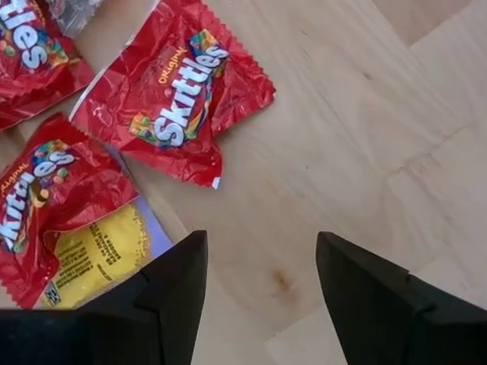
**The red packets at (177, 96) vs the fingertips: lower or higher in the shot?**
higher

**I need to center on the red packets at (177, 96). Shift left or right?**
left

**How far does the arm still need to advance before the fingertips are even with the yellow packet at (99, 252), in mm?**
40 mm

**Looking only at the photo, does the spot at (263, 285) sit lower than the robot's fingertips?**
yes

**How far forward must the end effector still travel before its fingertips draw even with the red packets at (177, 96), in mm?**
52 mm

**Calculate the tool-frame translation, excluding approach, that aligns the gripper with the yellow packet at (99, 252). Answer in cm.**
left by 7.5 cm and down by 3.1 cm

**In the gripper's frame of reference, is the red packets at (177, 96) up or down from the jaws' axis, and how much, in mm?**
up by 41 mm

